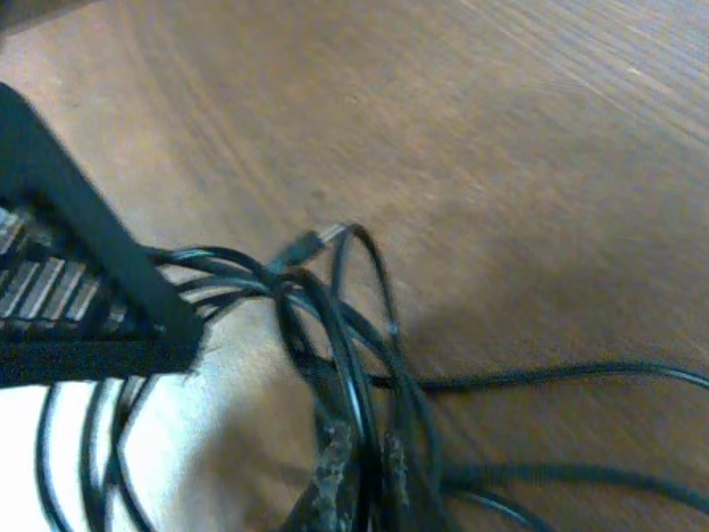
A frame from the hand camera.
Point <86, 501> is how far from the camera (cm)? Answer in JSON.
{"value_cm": 16.7}

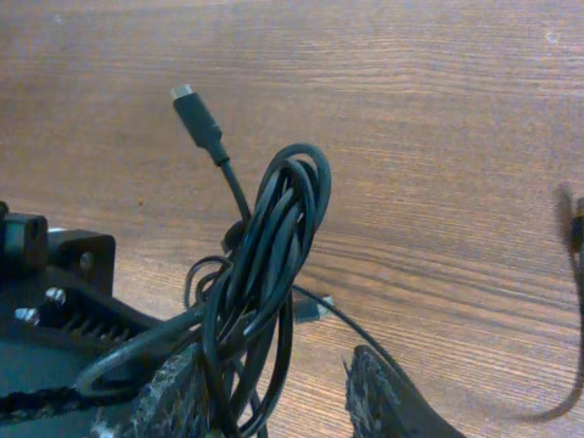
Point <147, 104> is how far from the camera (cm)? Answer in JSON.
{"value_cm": 38.8}

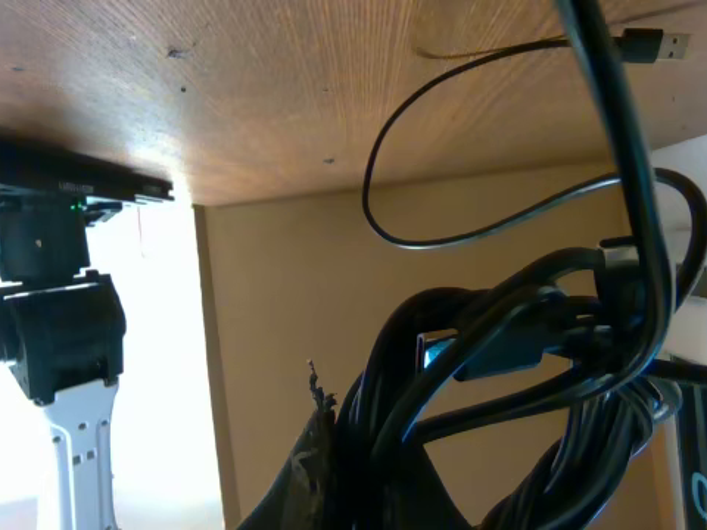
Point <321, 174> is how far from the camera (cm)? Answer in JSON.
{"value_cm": 62.6}

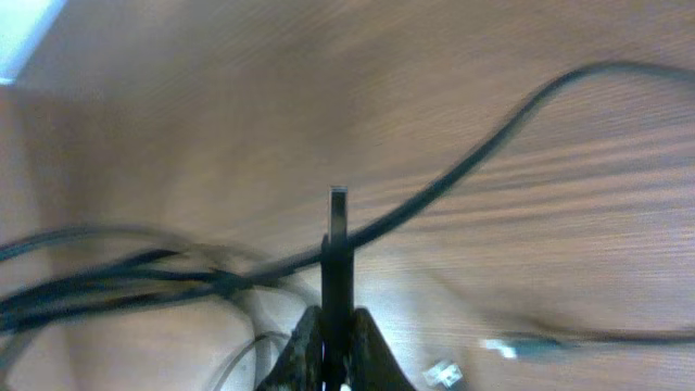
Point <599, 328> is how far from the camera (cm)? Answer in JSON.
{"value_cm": 18.7}

